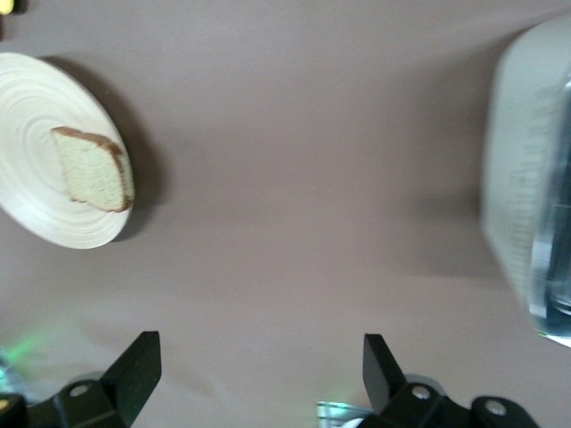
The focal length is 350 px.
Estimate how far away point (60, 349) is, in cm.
79.4
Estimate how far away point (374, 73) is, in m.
0.384
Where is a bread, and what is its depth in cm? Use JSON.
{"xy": [94, 162], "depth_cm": 46.9}
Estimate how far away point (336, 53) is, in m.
0.385
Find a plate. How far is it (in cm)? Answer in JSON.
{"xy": [42, 98], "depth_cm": 48.0}
